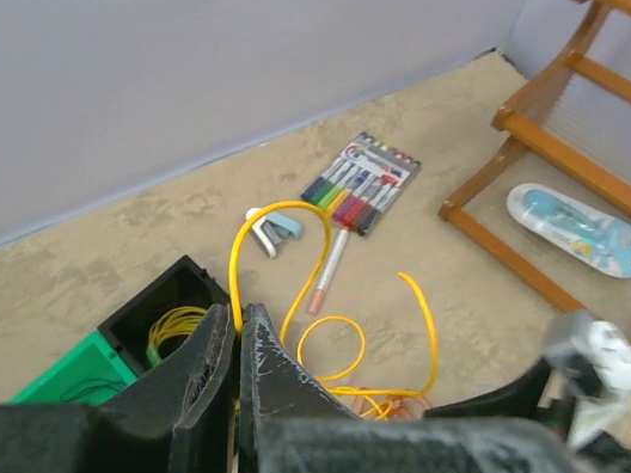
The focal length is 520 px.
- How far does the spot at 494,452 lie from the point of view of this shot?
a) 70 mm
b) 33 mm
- b) 33 mm
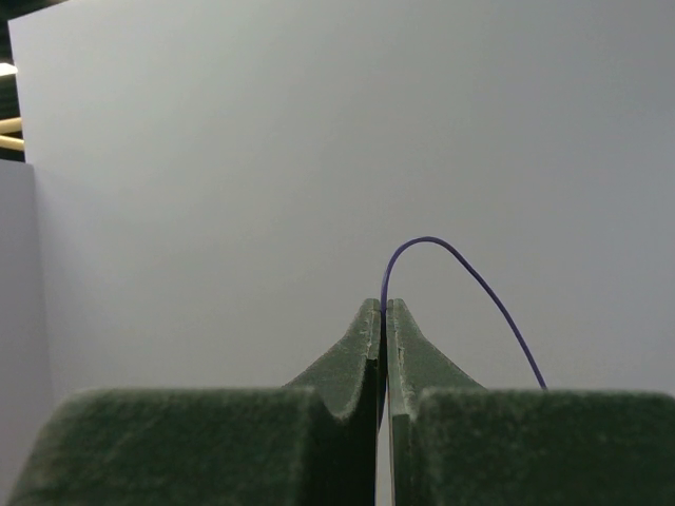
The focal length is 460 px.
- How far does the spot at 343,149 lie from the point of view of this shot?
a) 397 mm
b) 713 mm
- b) 713 mm
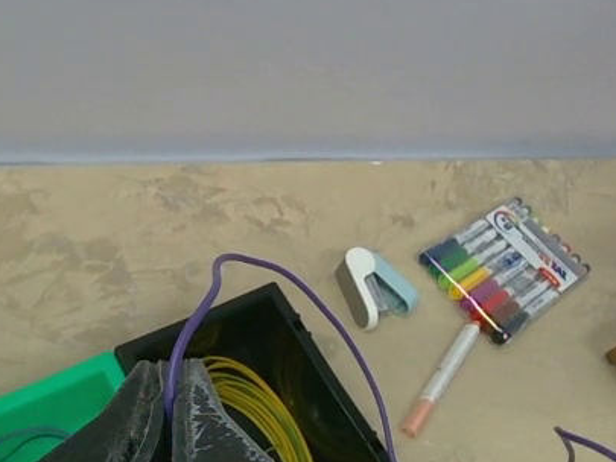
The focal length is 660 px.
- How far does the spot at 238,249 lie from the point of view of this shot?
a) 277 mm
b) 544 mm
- b) 544 mm
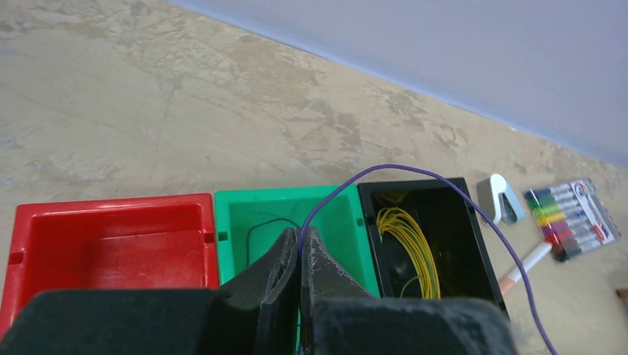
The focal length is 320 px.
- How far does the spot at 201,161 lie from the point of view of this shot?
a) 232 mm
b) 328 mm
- b) 328 mm
